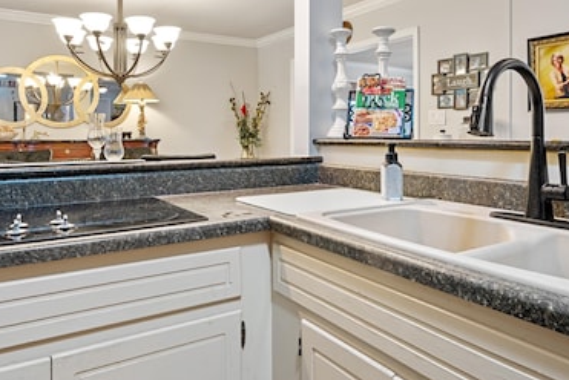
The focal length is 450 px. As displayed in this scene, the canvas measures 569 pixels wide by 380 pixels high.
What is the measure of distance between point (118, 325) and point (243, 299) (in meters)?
0.30

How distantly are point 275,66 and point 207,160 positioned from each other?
14.0 feet

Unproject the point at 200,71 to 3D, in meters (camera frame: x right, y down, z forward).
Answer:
(-1.07, -1.52, 5.60)

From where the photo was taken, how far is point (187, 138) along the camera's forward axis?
5.61 metres

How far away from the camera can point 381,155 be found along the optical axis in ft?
5.28

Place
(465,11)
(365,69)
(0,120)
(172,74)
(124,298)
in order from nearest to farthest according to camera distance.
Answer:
(124,298) < (465,11) < (0,120) < (172,74) < (365,69)

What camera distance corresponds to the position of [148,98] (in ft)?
16.6

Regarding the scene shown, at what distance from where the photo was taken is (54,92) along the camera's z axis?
4.75 metres

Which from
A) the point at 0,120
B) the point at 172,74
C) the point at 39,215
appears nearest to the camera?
the point at 39,215

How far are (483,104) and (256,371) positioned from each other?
2.83ft

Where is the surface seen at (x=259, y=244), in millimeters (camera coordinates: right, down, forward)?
(-63, 137, 1196)

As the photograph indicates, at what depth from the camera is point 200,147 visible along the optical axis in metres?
5.76

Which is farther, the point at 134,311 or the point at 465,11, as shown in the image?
the point at 465,11

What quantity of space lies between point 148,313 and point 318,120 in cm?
114

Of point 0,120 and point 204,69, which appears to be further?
point 204,69

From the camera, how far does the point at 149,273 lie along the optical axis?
1032 mm

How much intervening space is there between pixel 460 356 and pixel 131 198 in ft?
3.65

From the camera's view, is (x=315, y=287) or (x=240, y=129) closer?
(x=315, y=287)

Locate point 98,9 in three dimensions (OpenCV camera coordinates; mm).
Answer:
(-1862, -1815, 4386)

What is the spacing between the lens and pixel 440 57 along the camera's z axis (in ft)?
11.7

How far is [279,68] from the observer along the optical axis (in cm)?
561

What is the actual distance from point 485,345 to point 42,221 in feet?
3.33

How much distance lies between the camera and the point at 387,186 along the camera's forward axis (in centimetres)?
137
